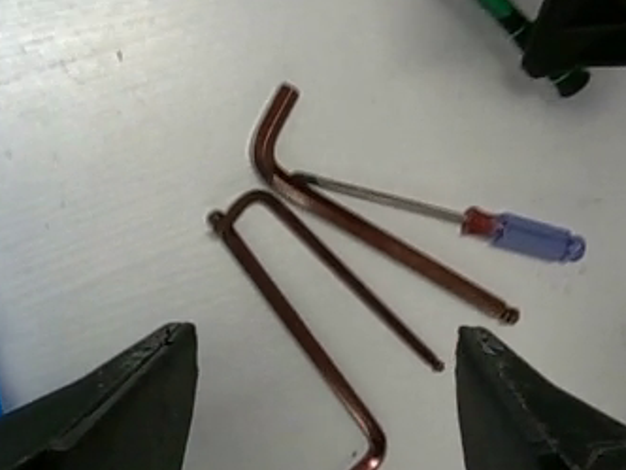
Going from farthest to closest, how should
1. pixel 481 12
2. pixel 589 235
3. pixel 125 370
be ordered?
pixel 589 235
pixel 481 12
pixel 125 370

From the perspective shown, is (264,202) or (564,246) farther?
(564,246)

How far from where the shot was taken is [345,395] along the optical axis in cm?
37.8

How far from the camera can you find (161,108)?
1.131ft

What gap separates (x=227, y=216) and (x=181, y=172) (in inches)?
1.14

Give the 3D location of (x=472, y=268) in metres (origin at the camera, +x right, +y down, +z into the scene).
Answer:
(0.088, 0.019, 0.402)

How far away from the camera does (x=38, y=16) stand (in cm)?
32.6

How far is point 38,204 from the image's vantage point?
0.33 metres

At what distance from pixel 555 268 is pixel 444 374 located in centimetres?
9.1

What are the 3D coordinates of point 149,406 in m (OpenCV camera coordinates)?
(-0.026, 0.027, 0.118)

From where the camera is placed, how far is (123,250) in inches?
13.49

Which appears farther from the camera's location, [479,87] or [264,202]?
[479,87]

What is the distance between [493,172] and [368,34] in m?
0.10

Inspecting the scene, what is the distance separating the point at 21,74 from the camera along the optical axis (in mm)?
325

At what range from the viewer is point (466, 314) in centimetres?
40.3

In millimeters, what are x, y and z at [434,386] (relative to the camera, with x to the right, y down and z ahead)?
(67, 82, 399)

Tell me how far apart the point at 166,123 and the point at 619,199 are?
0.872ft

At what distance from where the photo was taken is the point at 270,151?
35.6 centimetres

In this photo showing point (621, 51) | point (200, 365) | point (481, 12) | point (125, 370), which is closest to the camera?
point (125, 370)

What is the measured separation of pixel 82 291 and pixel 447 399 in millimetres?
200

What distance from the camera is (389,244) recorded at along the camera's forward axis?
1.239 ft

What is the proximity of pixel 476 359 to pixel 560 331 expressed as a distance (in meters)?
0.33
